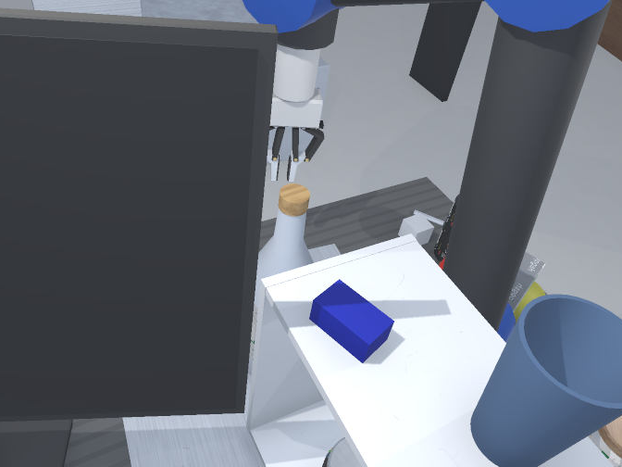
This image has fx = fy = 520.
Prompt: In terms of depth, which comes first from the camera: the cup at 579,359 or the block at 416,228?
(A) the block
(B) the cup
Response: B

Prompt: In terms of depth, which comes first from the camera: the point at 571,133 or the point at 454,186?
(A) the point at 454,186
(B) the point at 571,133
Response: A

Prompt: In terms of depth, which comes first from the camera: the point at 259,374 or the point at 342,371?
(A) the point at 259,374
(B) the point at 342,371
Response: B

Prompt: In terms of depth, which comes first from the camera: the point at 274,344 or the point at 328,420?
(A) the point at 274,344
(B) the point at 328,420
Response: A

